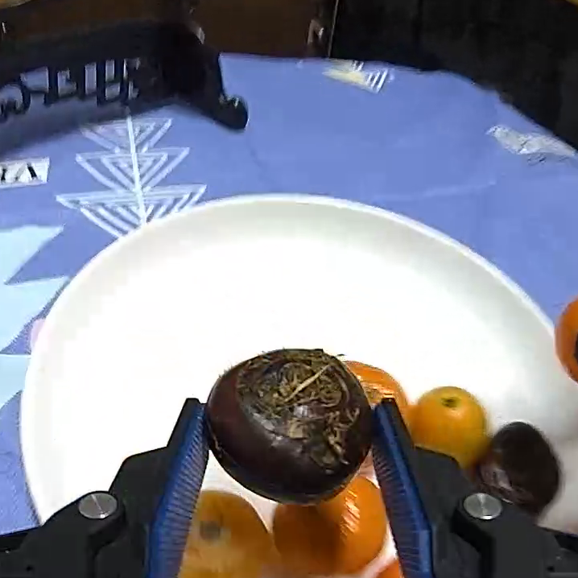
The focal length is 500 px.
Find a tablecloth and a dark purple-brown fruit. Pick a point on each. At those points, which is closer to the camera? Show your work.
Tablecloth: at (360, 164), depth ≈ 41.8 cm
Dark purple-brown fruit: at (287, 426), depth ≈ 10.5 cm
Compare the depths: 10.5 < 41.8
Answer: dark purple-brown fruit
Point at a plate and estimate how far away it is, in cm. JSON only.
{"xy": [263, 277], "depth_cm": 27.3}
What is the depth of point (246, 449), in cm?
10.5
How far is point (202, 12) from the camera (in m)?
1.008
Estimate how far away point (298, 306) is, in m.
0.269
